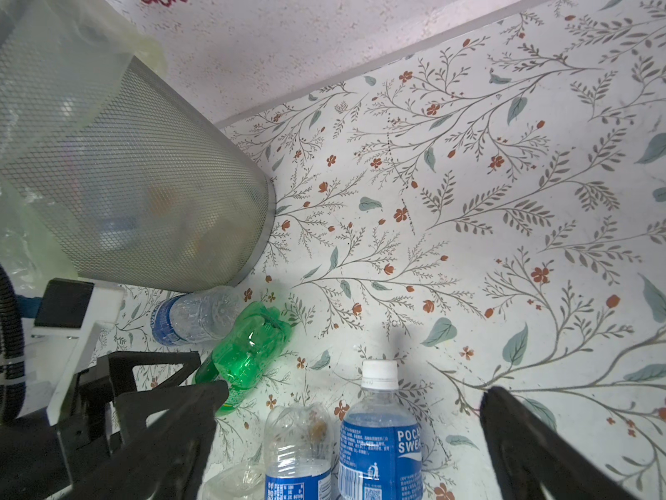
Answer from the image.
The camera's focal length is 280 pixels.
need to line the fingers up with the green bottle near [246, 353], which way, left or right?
Left, judging by the image.
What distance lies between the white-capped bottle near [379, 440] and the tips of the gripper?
The gap is 0.136 m.
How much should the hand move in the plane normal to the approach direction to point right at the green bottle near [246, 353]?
Move the gripper 0.117 m left and 0.151 m down.
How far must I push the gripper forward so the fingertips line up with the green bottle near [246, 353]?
Something like 0.164 m.
